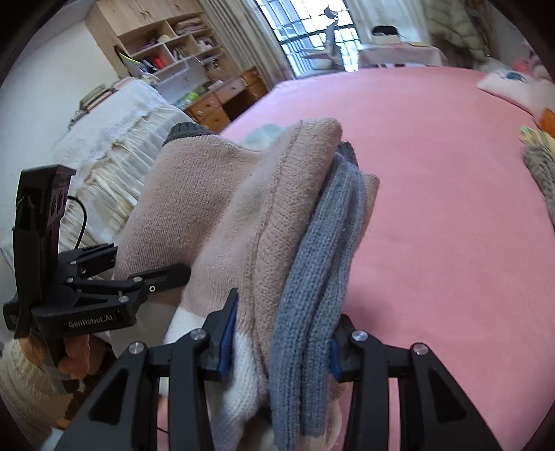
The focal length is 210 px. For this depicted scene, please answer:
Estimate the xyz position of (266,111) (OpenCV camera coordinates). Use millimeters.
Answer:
(-60, -615, 891)

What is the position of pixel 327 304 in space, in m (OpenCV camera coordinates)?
(0.020, 0.027, 0.082)

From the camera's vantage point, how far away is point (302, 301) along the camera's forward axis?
0.261 feet

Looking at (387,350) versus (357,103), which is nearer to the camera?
(387,350)

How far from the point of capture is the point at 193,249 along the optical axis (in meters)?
0.16

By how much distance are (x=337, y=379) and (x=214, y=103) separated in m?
1.93

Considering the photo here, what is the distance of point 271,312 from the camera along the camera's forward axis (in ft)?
0.27

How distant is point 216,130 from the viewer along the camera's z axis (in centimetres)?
154.2

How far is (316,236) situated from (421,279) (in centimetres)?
25.0

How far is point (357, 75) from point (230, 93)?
3.972ft

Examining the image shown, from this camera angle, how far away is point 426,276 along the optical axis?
245mm

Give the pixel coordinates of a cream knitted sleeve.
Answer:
(21,382)

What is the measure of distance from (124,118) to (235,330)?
151.1cm

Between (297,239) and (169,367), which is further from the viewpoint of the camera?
(297,239)

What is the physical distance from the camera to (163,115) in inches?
42.39

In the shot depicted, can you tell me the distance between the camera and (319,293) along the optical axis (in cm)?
8.2

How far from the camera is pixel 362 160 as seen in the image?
1.460ft

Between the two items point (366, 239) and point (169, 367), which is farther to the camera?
point (366, 239)
